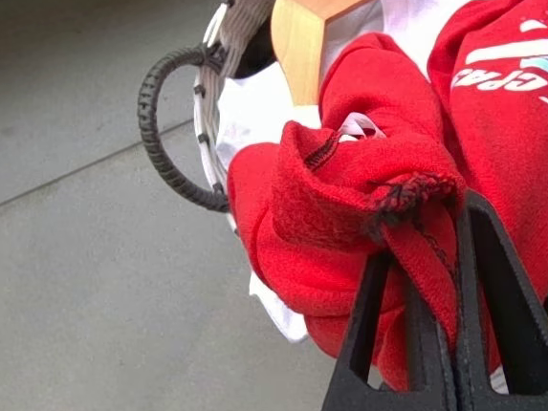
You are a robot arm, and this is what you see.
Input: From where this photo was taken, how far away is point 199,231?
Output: around 828 mm
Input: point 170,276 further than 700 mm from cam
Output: yes
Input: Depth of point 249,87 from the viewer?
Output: around 521 mm
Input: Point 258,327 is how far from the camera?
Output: around 815 mm
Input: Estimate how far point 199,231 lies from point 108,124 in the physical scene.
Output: around 176 mm
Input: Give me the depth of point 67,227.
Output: around 837 mm
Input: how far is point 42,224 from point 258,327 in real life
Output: around 300 mm
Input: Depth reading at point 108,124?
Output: around 836 mm
